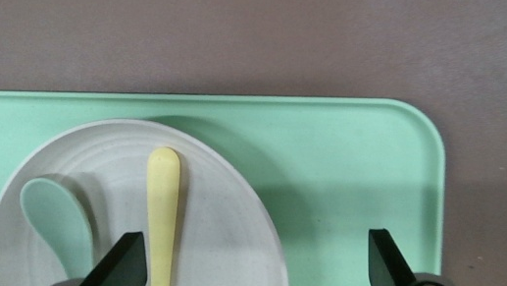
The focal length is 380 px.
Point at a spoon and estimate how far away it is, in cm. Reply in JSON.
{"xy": [60, 221], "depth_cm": 24.3}
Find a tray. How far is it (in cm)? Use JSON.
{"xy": [359, 177], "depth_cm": 23.0}
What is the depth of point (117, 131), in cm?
24.0
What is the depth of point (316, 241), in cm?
23.5
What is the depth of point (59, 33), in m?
0.260
